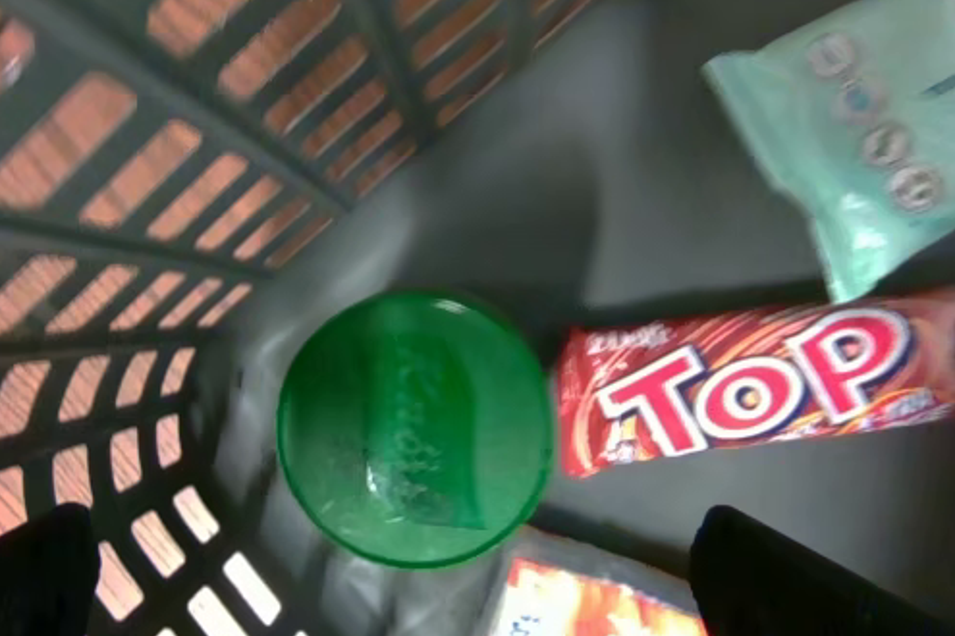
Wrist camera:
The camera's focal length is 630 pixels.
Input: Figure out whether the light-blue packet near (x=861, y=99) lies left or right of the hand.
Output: Right!
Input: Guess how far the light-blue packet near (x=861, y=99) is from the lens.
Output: Depth: 18.5 cm.
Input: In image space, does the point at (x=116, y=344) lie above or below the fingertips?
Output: The point at (x=116, y=344) appears above the fingertips in the photo.
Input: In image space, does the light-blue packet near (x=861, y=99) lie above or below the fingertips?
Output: In the shot, the light-blue packet near (x=861, y=99) is above the fingertips.
